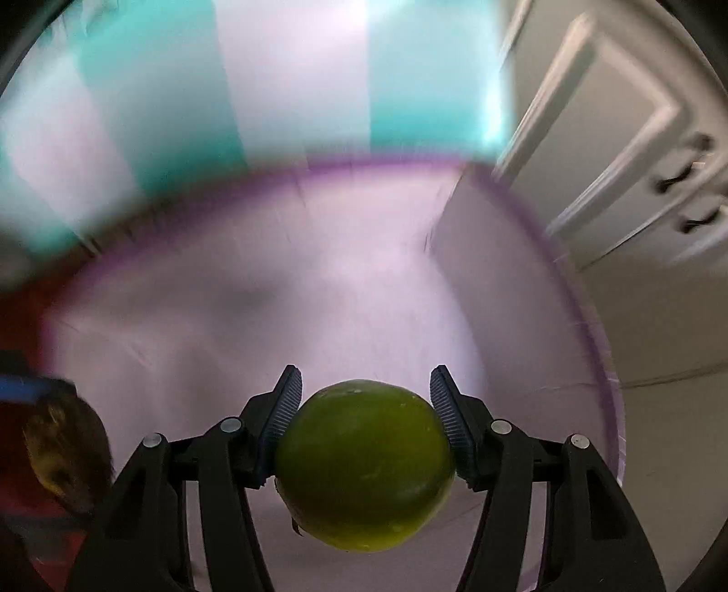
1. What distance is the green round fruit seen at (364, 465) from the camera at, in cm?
About 6.4 centimeters
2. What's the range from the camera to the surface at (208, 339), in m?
About 0.187 meters
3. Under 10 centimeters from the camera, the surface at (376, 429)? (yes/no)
Yes
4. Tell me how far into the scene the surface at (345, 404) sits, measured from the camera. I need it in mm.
About 77 millimeters
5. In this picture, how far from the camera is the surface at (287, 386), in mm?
About 94 millimeters
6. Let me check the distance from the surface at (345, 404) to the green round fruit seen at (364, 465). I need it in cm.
About 1.9 centimeters
